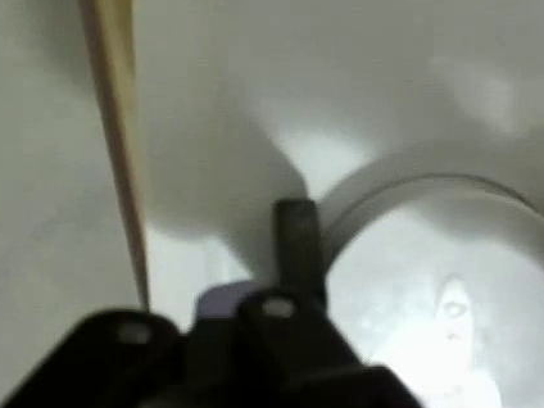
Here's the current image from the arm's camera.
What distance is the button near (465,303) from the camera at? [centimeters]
16.4
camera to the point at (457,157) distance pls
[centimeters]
17.0
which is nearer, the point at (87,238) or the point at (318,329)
point at (318,329)
